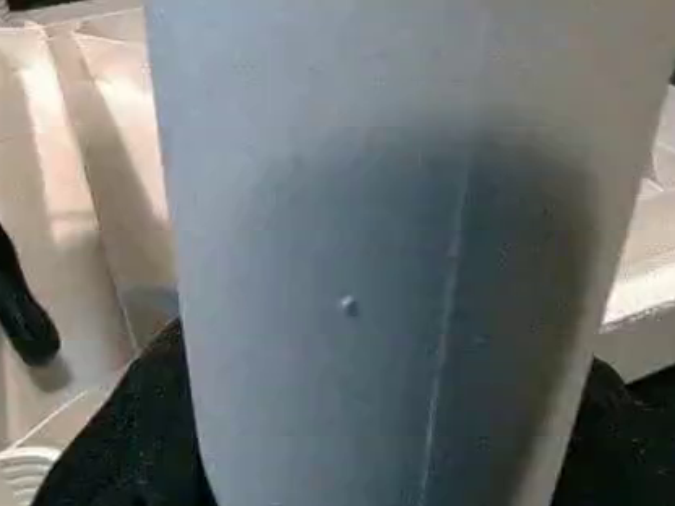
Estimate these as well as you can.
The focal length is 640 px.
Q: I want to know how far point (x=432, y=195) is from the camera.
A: 4.8 centimetres
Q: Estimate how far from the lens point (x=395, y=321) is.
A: 5.2 centimetres
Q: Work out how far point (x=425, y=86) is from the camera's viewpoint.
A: 4.5 centimetres
